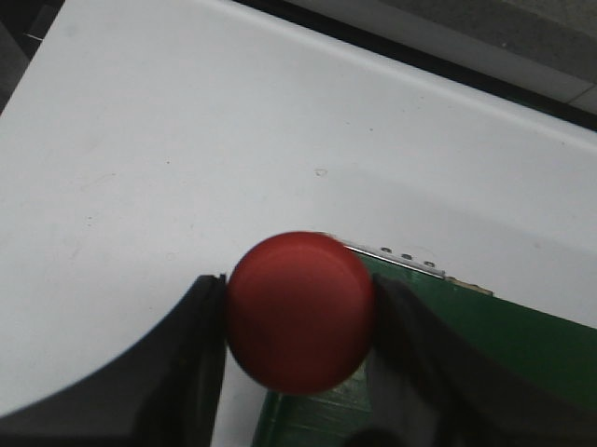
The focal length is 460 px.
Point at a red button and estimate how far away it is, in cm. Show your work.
Location: (299, 304)
Endpoints: (300, 232), (300, 393)
Size in pixels = 393 − 232 = 161 px
Real size ≈ 3.9 cm
Depth = focal length × real size / size in pixels = 460 × 3.9 / 161 = 11.1 cm
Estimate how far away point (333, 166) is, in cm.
35.3
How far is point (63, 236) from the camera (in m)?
0.311
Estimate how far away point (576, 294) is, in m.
0.353
